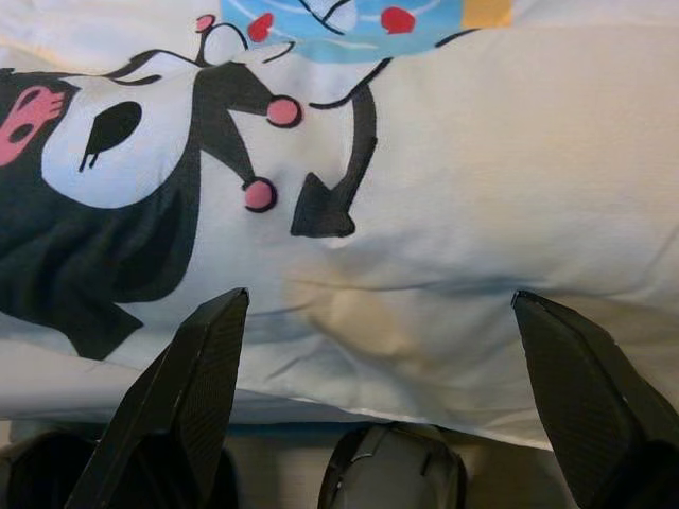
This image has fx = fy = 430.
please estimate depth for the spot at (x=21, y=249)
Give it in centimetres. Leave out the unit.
14.5
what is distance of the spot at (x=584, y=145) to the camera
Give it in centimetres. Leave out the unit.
10.2
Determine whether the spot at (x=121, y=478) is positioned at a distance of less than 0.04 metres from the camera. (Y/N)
N
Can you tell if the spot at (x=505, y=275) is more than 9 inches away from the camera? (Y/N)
N
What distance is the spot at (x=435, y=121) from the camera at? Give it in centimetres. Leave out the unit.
11.2
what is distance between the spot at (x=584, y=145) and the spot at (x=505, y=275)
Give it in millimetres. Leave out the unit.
36
